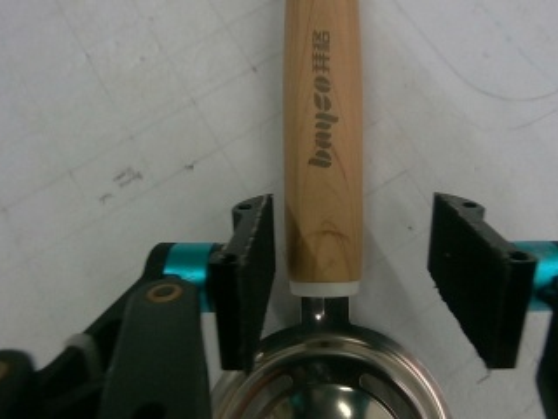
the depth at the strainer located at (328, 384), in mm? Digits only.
89

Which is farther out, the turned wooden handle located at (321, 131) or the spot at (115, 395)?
turned wooden handle located at (321, 131)

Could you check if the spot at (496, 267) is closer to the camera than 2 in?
Nope.

